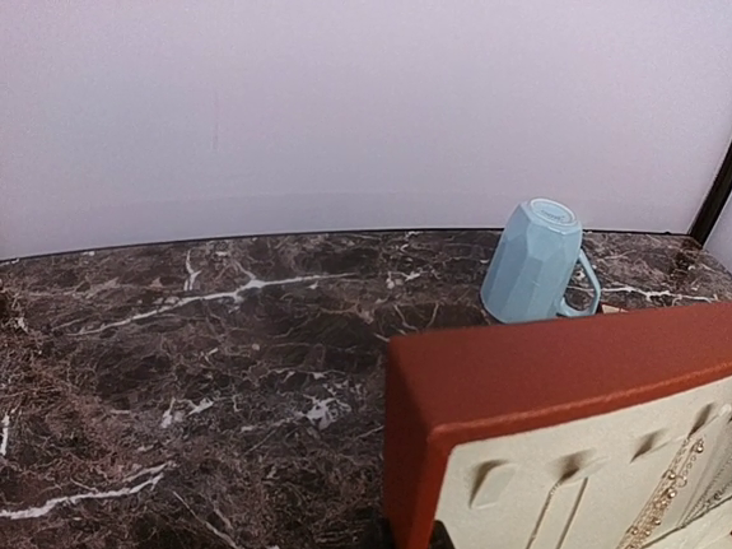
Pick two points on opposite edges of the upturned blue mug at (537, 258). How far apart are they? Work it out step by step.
Actual size ≈ 9.2 cm
Edge pixels: (489, 264), (585, 254)
Apparent size = √((585 - 489)² + (264 - 254)²) = 97 px
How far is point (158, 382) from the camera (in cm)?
30.8
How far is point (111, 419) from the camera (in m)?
0.274
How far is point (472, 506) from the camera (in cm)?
9.3
